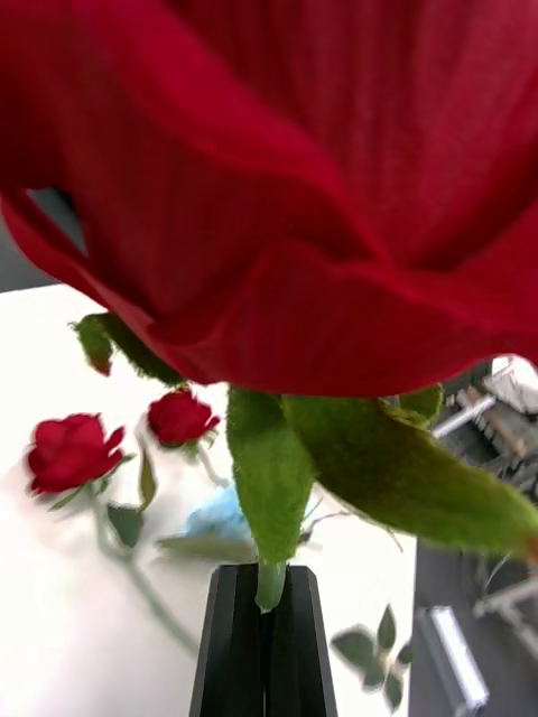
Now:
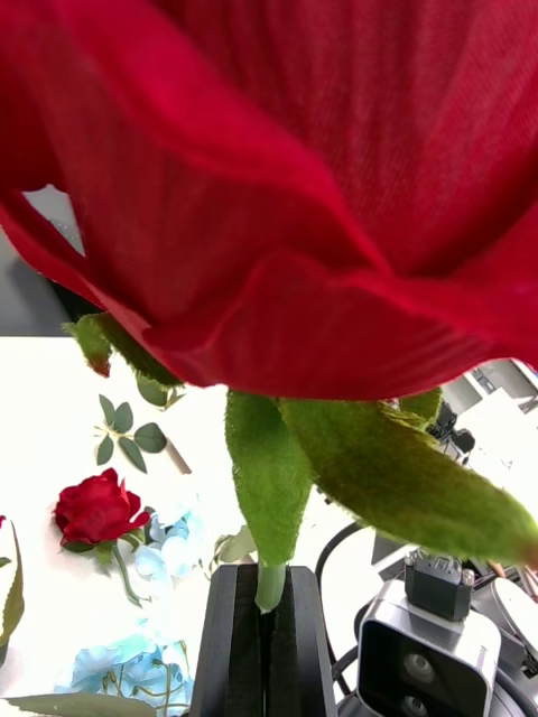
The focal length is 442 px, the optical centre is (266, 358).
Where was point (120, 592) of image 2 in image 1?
[205, 476]
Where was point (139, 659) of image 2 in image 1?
[234, 516]
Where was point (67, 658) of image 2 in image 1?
[179, 520]
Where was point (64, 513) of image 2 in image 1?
[156, 422]
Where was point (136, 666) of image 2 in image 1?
[232, 521]
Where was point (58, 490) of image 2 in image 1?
[146, 404]
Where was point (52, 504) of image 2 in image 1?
[144, 416]
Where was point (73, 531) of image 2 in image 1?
[166, 434]
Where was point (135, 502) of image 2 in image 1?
[207, 410]
